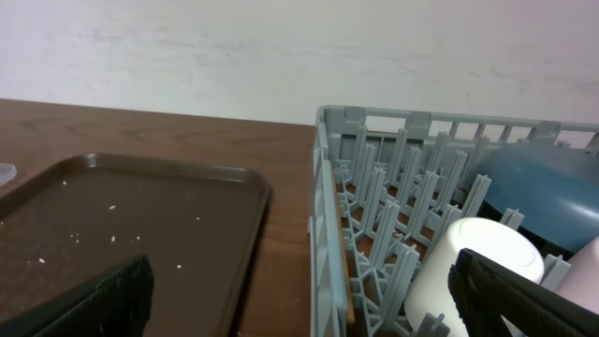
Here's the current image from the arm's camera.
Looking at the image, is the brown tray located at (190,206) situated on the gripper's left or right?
left
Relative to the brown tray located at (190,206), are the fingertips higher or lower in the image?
lower
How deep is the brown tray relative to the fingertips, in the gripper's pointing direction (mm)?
247
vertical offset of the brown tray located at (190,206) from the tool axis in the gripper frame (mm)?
down by 128
